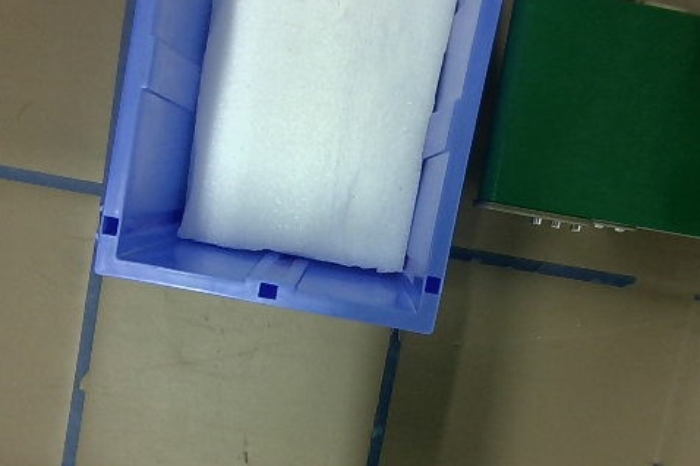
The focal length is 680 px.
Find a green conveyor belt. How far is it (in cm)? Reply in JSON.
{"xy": [642, 113], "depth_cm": 46.7}
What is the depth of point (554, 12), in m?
0.455
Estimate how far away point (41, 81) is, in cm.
50.9
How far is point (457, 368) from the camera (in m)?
0.552
